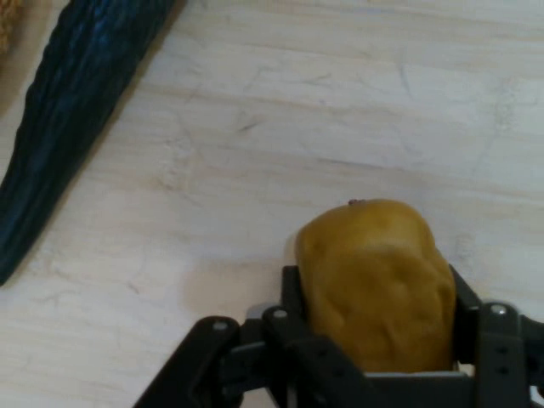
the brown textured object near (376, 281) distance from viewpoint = 6.0 inches
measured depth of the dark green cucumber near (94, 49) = 8.3 inches
